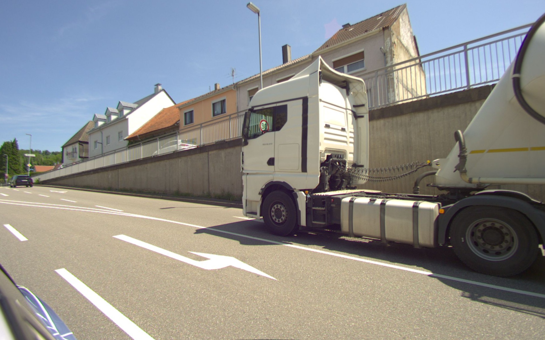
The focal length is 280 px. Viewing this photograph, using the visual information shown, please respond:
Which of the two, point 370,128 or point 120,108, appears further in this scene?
point 120,108

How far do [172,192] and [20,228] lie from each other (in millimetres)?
9581

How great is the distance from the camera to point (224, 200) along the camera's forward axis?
14.0 meters

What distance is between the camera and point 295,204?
615cm

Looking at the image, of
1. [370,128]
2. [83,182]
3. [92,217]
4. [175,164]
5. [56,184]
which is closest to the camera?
[370,128]

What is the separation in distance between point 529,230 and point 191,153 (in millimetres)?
14460

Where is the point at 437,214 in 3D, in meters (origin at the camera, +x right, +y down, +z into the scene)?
(2.62, 0.68, 4.39)

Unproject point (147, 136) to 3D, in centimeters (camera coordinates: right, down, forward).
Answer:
(-1433, -383, 3369)

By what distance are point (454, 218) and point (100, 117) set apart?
50.6 m

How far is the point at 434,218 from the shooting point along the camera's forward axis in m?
4.38

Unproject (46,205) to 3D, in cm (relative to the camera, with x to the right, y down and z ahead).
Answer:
(-1082, 175, 1382)

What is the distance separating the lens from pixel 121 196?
64.8 ft

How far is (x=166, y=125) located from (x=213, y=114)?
7.91 metres

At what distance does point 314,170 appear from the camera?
5.91m

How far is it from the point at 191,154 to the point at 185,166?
38.8 inches

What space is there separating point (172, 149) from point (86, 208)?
26.5 feet

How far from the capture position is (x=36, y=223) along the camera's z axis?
342 inches

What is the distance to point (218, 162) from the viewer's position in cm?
1451

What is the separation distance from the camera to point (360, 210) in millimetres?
5328

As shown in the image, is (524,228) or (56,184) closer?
(524,228)

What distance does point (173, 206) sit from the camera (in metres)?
12.9

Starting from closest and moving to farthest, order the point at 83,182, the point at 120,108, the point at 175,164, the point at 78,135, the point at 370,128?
1. the point at 370,128
2. the point at 175,164
3. the point at 83,182
4. the point at 120,108
5. the point at 78,135

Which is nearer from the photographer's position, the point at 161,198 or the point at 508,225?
the point at 508,225
